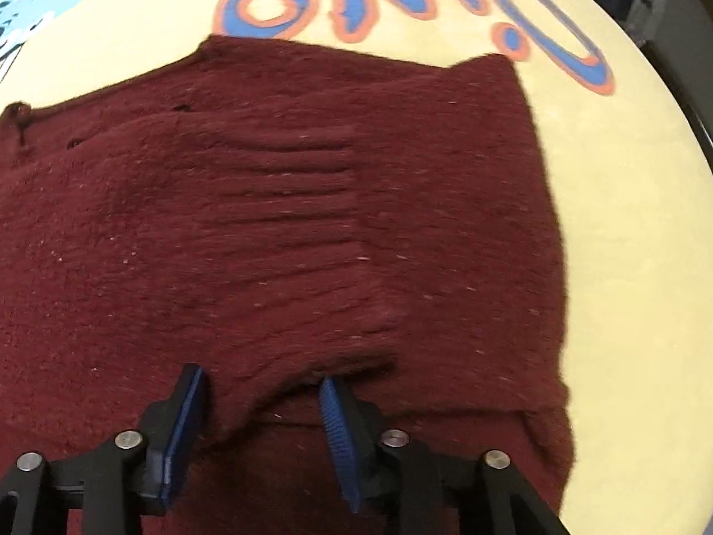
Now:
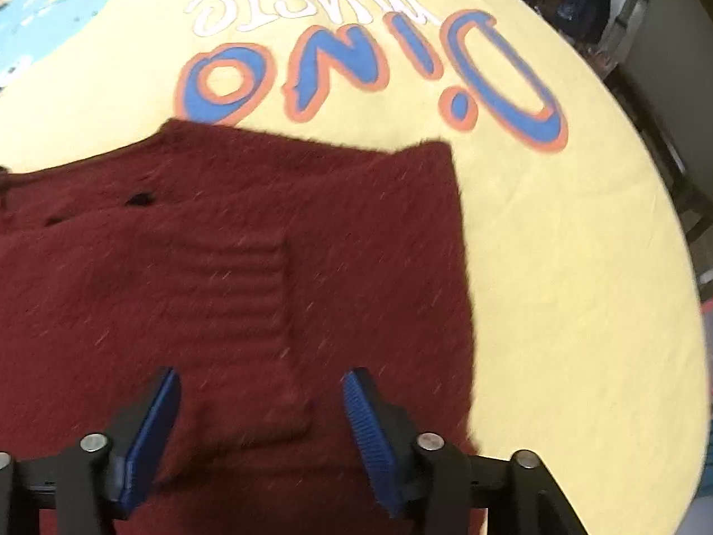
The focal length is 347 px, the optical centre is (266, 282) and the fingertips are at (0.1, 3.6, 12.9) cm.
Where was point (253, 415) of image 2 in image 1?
[331, 340]
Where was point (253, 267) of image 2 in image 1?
[318, 165]
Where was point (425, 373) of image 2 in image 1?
[521, 293]
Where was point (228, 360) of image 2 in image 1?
[292, 271]
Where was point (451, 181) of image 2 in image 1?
[522, 93]
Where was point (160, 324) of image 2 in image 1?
[204, 234]
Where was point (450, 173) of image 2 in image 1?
[519, 85]
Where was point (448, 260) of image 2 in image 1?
[531, 170]
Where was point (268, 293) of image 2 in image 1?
[338, 192]
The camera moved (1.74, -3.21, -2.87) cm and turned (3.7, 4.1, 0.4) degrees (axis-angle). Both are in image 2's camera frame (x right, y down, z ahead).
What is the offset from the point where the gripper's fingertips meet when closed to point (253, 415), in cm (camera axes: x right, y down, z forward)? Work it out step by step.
Same point in image 1: (331, 340)
Lens distortion: too large to triangulate
Estimated depth: about 15.6 cm
Right of the camera: about -0.6 cm
Down from the camera: about 6.3 cm
From the fingertips = (right, down, depth) - fingertips = (-0.6, 6.3, 15.6) - (0.1, 3.6, 12.9) = (-0.7, 2.7, 2.7) cm
If I closed now, would that point be between the fingertips? no
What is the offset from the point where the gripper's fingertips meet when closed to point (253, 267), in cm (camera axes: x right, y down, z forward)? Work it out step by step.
Same point in image 1: (318, 165)
Lens distortion: small
Without the rotation = (318, 165) rotated by (-3.7, -4.1, -0.4) degrees = (291, 190)
Shift in y = 190 - 267 = -77 px
Pixels from centre = 190 - 282 = -92 px
Depth = (focal length * move down - pixels from centre * move ahead) / shift = (347 * (-3.21) - (-92) * (-2.87)) / (-77) = (-1113.87 - 264.04) / (-77) = -1377.91 / (-77) = 17.9 cm
Right of the camera = (x - centre x) * depth / focal length = (253 - 266) * 17.9 / 347 = -0.7 cm
Down from the camera = (y - centre y) * depth / focal length = (267 - 282) * 17.9 / 347 = -0.8 cm
From the fingertips = (right, down, depth) - fingertips = (-0.7, -0.8, 17.9) - (0.1, 3.6, 12.9) = (-0.8, -4.4, 5.0) cm
If I closed now, would that point be between the fingertips? no
